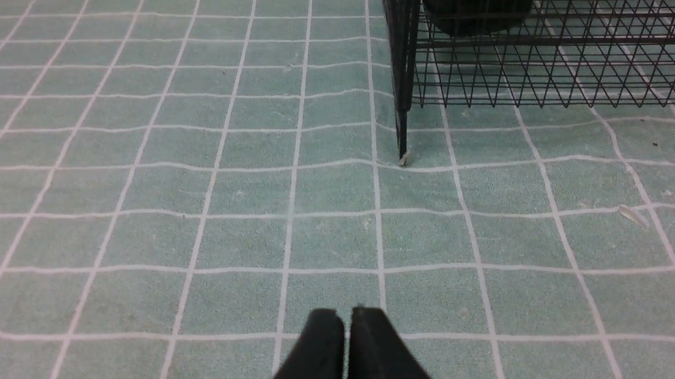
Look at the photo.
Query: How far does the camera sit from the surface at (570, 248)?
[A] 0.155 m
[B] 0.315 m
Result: [B] 0.315 m
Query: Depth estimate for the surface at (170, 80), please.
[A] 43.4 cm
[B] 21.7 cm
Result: [A] 43.4 cm
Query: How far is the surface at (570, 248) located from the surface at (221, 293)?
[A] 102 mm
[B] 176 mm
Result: [B] 176 mm
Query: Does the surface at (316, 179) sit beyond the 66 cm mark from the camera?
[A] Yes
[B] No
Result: [B] No
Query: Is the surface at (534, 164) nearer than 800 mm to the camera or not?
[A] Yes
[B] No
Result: [A] Yes
